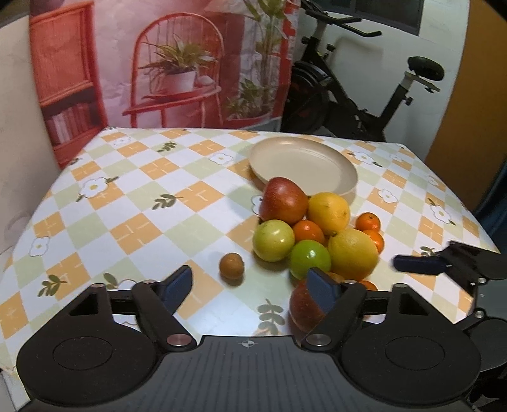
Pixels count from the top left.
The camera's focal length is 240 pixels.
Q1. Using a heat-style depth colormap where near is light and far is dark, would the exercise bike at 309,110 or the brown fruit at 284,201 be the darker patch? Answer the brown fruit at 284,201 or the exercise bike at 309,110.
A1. the exercise bike

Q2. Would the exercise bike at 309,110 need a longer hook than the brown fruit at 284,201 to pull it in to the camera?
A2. yes

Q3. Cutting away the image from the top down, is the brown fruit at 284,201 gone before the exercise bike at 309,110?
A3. no

